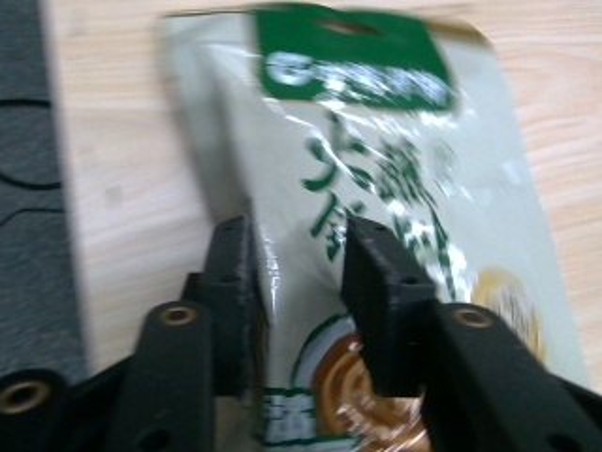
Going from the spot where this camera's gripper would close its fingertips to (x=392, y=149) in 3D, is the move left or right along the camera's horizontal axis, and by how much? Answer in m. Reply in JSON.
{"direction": "right", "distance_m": 0.025}

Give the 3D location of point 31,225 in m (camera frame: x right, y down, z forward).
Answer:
(-0.475, -0.002, 0.675)

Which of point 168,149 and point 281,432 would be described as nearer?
point 281,432

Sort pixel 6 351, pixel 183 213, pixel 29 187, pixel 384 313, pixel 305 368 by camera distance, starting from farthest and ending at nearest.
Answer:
pixel 29 187
pixel 6 351
pixel 183 213
pixel 305 368
pixel 384 313

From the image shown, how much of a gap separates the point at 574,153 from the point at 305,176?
0.412ft

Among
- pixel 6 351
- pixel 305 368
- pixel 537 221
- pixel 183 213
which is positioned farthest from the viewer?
pixel 6 351

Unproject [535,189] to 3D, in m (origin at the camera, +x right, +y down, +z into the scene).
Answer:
(0.082, -0.013, 0.151)

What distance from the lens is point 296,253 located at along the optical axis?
0.093 metres

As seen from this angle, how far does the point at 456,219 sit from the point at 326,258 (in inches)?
2.25

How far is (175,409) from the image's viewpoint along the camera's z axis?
4.8 cm

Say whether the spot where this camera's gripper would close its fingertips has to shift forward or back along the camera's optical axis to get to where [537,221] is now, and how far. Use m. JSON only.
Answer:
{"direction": "forward", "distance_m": 0.034}

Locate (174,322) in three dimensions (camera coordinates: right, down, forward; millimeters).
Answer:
(-21, 16, 65)

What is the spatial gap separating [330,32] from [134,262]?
92 millimetres

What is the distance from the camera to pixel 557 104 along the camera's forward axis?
0.173m

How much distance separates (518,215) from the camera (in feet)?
0.476

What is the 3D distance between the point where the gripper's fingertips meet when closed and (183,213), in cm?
4.0

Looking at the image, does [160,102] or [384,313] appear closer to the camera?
[384,313]

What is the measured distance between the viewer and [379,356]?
0.075 metres

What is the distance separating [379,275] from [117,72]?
11.7cm

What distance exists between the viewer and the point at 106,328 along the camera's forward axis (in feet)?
0.367

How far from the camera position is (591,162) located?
0.548 ft

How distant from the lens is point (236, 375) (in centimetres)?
7.3

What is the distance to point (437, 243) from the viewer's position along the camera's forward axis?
0.111 m

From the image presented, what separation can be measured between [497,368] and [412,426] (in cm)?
3.9

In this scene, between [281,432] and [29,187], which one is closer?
[281,432]

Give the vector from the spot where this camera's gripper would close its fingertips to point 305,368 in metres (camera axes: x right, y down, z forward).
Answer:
(0.002, 0.025, -0.020)
